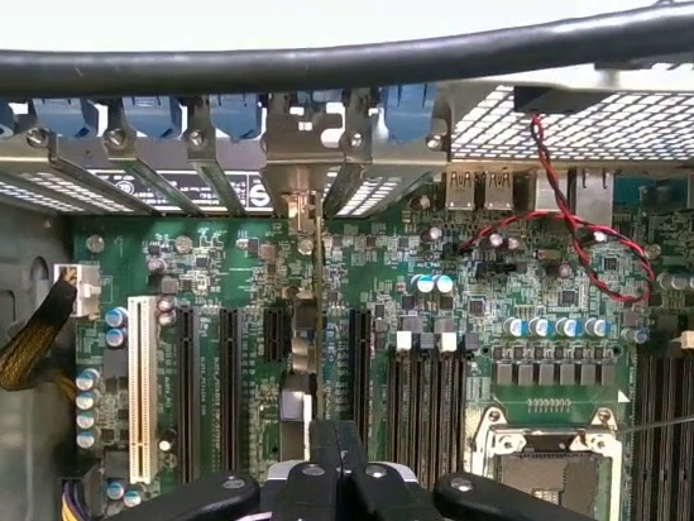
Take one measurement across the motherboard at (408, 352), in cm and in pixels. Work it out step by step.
Actual size: about 27.5 cm
Edges: (77, 352), (639, 352)
Size in pixels = 639 - 77 = 562 px
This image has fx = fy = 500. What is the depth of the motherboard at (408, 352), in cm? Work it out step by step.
Distance = focal length * actual size / size in pixels = 500 * 27.5 / 562 = 24.5 cm
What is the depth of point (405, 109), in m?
0.115
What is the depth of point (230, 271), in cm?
23.9
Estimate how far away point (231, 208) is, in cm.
21.8
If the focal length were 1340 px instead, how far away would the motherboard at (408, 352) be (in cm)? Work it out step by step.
Distance = focal length * actual size / size in pixels = 1340 * 27.5 / 562 = 65.6 cm
